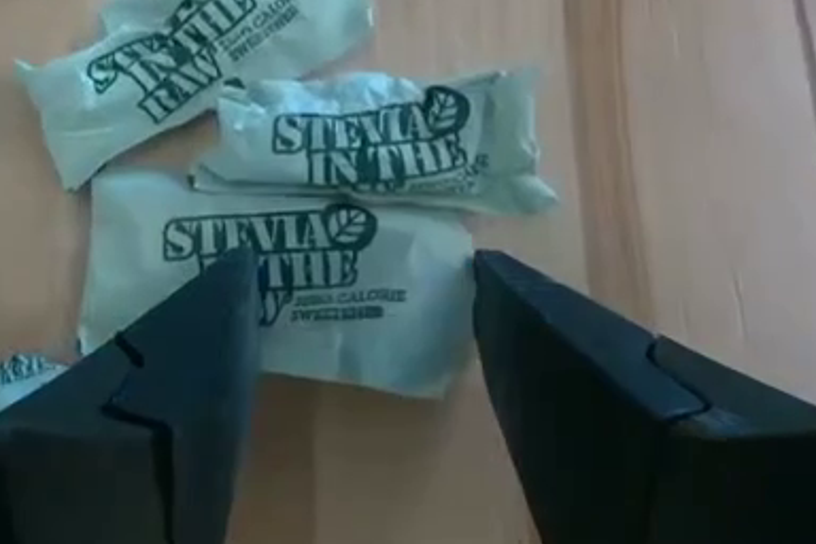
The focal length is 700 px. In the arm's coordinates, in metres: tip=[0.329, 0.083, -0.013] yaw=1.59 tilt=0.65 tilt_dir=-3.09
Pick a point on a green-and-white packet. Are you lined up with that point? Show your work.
Green-and-white packet: at (364, 273)
Going straight down, the gripper lands at: (381, 287)
Offset right in the picture: about -0.003 m
Offset up in the picture: about 0.001 m
Picture right, in the arm's axes = (cos(yaw), sin(yaw)) = (cos(1.59), sin(1.59)) = (-0.019, 1.000)
Picture up, in the arm's axes = (-sin(yaw), cos(yaw)) = (-1.000, -0.019)
Move = offset right * picture right + offset up * picture up = -0.003 * (-0.019, 1.000) + 0.001 * (-1.000, -0.019) = (-0.001, -0.003) m
New position = tip + move = (0.329, 0.083) + (-0.001, -0.003) = (0.328, 0.080) m
Distance to move = sqrt((-0.001)^2 + (-0.003)^2) = 0.003 m
Lined up (within 0.02 m)? 0.003 < 0.02, so yes
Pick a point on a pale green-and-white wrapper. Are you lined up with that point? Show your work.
Pale green-and-white wrapper: at (260, 15)
Going straight down, the gripper lands at: (381, 287)
Offset right in the picture: about -0.020 m
Offset up in the picture: about 0.044 m
Picture right, in the arm's axes = (cos(yaw), sin(yaw)) = (cos(1.59), sin(1.59)) = (-0.019, 1.000)
Picture up, in the arm's axes = (-sin(yaw), cos(yaw)) = (-1.000, -0.019)
Move = offset right * picture right + offset up * picture up = -0.020 * (-0.019, 1.000) + 0.044 * (-1.000, -0.019) = (-0.044, -0.021) m
New position = tip + move = (0.329, 0.083) + (-0.044, -0.021) = (0.285, 0.062) m
Distance to move = sqrt((-0.044)^2 + (-0.021)^2) = 0.049 m
Lined up (within 0.02 m)? 0.049 >= 0.02, so no
